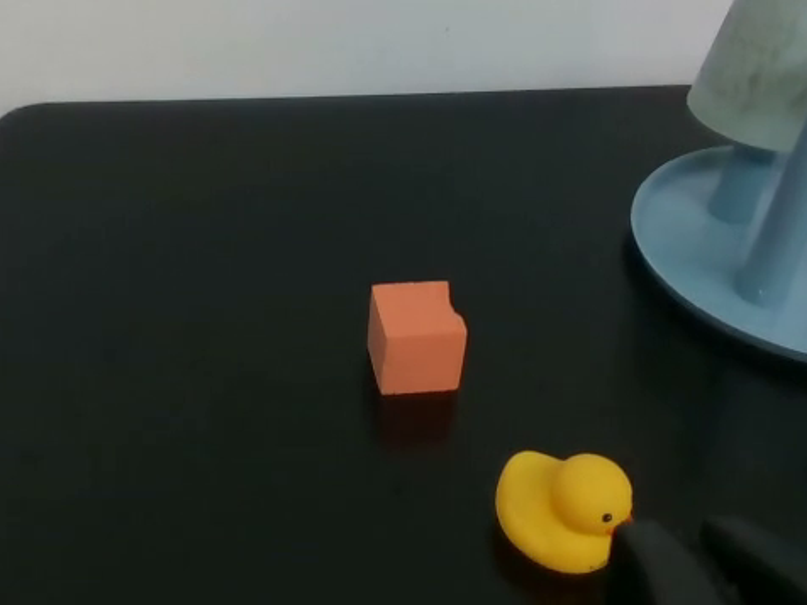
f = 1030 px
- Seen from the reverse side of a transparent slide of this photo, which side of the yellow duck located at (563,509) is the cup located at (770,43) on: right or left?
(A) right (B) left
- (B) left
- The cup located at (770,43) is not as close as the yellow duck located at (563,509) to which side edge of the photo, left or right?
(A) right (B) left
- (B) left
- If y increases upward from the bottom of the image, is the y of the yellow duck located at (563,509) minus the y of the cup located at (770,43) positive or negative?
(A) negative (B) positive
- (A) negative
